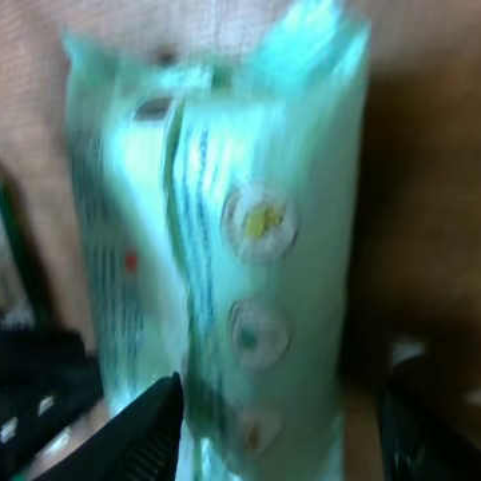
**The gripper tips — how far from the pale teal crinkled plastic pouch at x=213, y=142?
(A) 0.251 m
(B) 0.058 m
(C) 0.120 m
(D) 0.524 m**
(B)

